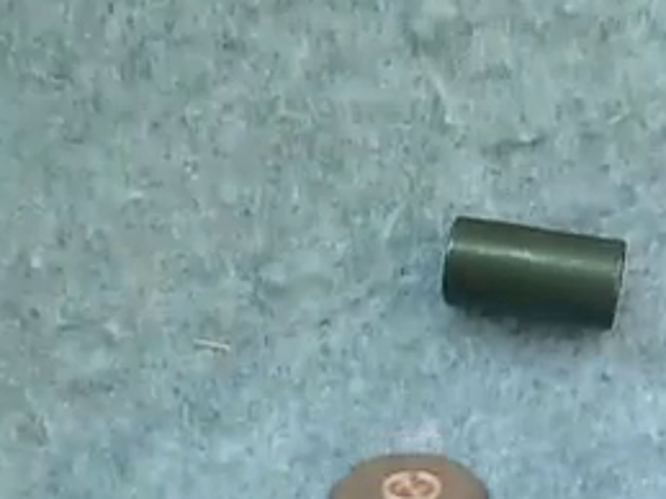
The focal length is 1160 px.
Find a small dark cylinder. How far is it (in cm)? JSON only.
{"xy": [502, 268], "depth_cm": 22.6}
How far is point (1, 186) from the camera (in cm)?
25.7
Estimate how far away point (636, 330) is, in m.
0.237
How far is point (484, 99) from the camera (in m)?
0.247
